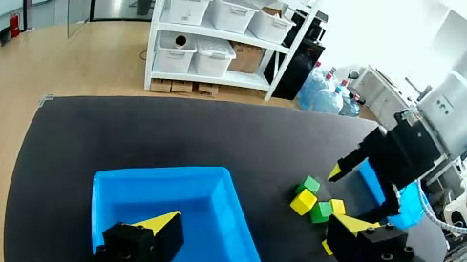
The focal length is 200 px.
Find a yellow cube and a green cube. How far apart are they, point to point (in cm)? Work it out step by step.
Yellow cube: pixel (306, 199), depth ≈ 32.4 cm
Green cube: pixel (320, 211), depth ≈ 32.0 cm
Gap across the image ≈ 3.5 cm
Depth gap = 32.4 - 32.0 = 0.4 cm
Total distance = √(gap across the image² + depth gap²) = √(3.5² + 0.4²) = 3.5 cm
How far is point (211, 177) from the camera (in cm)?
25.0
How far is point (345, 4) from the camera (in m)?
1.920
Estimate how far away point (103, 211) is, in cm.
18.0
